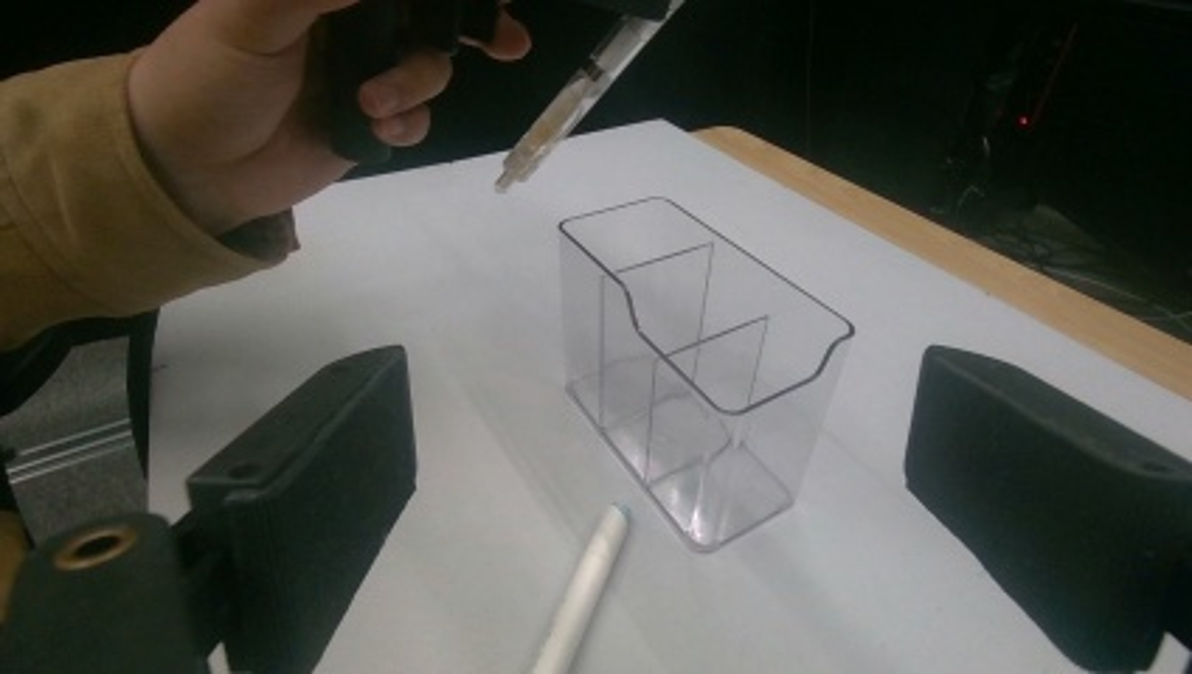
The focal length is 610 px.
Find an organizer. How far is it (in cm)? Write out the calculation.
Position in the image: (707, 349)
Edges: (562, 293), (809, 460)
Size in the image = √((809 - 562)² + (460 - 293)²) = 298 px
Actual size ≈ 13.3 cm
Depth = focal length · actual size / size in the image = 610 · 13.3 / 298 = 27.2 cm
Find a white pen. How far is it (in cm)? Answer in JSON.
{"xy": [572, 616], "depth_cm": 22.9}
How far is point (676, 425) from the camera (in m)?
0.238
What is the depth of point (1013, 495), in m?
0.070
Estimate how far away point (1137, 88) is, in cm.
149.0
